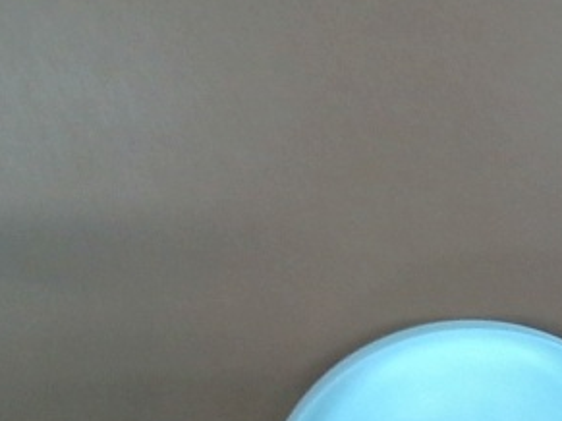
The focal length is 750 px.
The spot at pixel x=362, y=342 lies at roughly 13.1 inches from the camera.
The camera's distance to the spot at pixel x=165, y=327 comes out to 13.8 inches.
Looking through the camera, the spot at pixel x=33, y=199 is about 14.1 inches away.
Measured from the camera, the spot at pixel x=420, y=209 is 12.7 inches away.
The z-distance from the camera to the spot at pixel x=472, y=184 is 12.5 inches.
